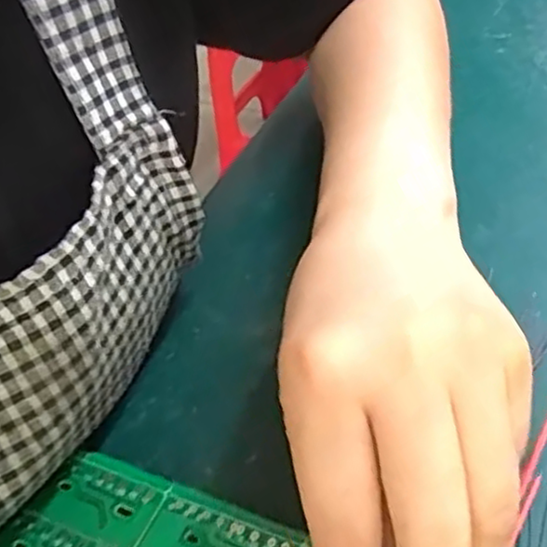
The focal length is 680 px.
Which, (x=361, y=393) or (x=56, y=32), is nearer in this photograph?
(x=361, y=393)

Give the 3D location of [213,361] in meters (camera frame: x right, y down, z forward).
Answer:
(-0.023, 0.034, 0.284)

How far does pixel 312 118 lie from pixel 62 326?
21.3 centimetres

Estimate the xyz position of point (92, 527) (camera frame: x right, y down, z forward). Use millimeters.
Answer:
(-54, 77, 231)

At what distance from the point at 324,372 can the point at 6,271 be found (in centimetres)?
10.1

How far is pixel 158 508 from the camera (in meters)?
0.23

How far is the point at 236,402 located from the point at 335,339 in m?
0.11

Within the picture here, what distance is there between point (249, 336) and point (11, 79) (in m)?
0.14

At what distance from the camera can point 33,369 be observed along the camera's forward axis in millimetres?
207

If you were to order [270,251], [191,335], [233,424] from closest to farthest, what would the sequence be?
1. [233,424]
2. [191,335]
3. [270,251]

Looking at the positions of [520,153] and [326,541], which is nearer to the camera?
[326,541]

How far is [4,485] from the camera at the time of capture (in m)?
0.21

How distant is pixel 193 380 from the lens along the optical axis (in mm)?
279

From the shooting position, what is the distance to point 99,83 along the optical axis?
0.706 feet

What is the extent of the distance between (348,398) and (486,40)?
365 mm

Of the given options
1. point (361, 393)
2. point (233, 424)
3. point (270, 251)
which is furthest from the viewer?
point (270, 251)

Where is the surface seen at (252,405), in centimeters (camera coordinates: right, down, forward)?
(-0.7, 4.8, 26.6)

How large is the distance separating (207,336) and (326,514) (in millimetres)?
138

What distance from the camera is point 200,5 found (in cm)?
25.4

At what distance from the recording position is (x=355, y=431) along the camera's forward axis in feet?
0.53

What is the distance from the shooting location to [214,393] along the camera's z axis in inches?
10.73

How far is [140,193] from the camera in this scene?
0.752 feet

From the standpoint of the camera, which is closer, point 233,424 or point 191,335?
point 233,424
